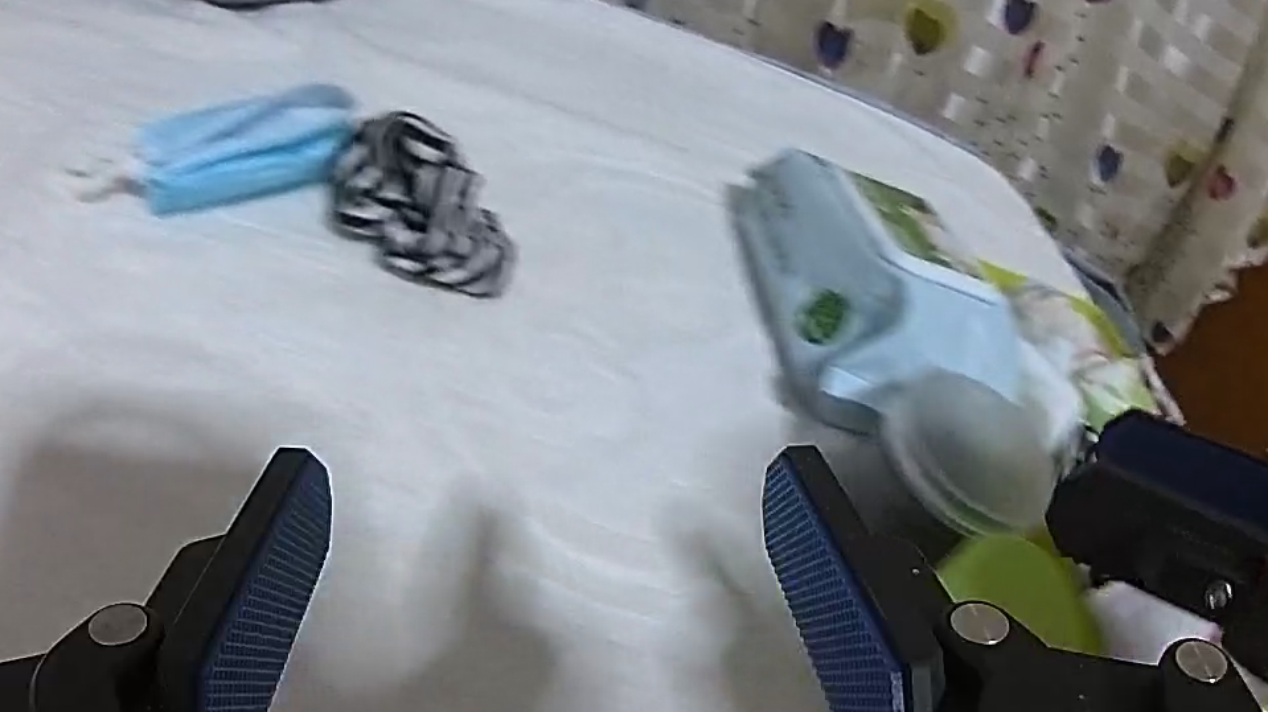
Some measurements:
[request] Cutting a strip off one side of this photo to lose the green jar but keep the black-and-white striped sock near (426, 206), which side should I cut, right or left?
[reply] Right
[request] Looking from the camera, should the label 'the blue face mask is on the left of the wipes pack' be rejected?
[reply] No
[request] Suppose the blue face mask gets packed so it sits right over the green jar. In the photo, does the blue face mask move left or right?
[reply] Right
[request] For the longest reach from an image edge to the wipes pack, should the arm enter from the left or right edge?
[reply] Left
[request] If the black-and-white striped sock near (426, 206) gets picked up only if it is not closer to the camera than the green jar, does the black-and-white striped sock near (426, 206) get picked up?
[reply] Yes
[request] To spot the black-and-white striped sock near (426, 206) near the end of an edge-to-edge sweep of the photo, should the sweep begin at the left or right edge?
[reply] Right
